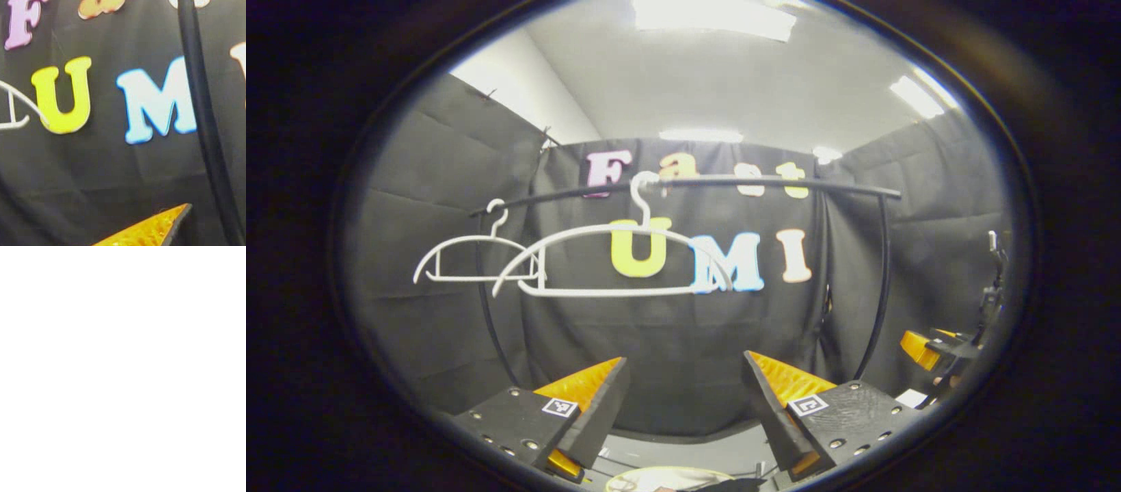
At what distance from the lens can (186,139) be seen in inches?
35.11

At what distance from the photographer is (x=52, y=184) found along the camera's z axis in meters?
1.036

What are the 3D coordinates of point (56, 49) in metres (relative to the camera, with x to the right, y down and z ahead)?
(-0.328, -0.341, 1.156)

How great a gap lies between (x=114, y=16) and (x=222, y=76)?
0.565 metres

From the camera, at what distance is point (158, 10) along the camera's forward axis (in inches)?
40.80

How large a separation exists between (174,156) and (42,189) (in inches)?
22.72

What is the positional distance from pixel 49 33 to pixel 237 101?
3.019 feet

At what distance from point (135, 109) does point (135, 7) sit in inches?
19.93

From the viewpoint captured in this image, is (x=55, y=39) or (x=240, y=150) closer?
(x=240, y=150)

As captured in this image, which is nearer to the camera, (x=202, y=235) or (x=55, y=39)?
(x=202, y=235)

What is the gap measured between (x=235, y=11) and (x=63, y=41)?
0.770 m

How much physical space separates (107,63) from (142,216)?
2.135 ft

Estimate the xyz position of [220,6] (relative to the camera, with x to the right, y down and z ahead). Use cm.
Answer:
(36.3, -54.7, 95.6)

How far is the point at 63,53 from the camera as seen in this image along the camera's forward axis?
114.1cm

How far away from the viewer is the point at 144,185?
0.919m

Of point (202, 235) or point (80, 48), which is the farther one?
point (80, 48)

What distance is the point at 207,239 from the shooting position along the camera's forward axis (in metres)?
0.815

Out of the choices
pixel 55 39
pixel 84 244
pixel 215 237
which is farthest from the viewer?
pixel 55 39

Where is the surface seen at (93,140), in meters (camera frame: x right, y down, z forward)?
(-0.116, 0.075, 1.011)

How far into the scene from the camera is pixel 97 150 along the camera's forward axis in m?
0.999

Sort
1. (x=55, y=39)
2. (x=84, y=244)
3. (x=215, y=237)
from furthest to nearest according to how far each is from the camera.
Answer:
1. (x=55, y=39)
2. (x=84, y=244)
3. (x=215, y=237)

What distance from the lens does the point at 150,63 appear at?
99.2 cm

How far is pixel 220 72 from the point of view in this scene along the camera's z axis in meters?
0.895
